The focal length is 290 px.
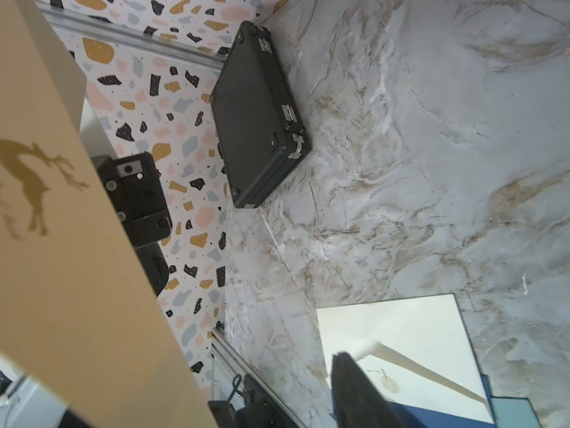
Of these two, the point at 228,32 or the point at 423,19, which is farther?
the point at 228,32

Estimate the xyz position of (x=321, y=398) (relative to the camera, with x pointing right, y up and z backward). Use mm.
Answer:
(56, -280, -484)

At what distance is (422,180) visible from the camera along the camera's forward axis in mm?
345

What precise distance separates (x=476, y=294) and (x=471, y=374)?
7.6cm

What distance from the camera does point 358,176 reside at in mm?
414

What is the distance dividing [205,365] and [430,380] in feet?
2.272

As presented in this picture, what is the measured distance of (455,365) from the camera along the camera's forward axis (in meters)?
0.321

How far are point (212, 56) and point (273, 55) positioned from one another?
310 mm

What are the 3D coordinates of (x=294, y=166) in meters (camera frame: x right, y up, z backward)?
(0.015, 0.080, -0.512)

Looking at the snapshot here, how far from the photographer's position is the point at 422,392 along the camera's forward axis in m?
0.346

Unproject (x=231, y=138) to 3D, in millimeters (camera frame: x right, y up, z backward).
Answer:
(-118, 150, -596)

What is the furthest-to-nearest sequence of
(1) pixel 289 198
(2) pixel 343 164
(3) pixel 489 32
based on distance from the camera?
1. (1) pixel 289 198
2. (2) pixel 343 164
3. (3) pixel 489 32

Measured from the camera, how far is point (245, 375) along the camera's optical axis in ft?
2.173

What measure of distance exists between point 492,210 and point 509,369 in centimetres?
13.6

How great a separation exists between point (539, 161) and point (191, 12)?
63.5 cm

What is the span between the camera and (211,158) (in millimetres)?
813

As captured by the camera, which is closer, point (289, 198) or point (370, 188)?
point (370, 188)

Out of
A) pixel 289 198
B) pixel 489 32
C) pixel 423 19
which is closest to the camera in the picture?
pixel 489 32

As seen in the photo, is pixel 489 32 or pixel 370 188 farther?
pixel 370 188

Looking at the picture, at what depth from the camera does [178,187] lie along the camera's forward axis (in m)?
0.763

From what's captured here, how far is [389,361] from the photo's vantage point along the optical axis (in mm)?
381

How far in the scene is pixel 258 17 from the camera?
61.0 cm

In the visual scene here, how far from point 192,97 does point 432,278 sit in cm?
70.5
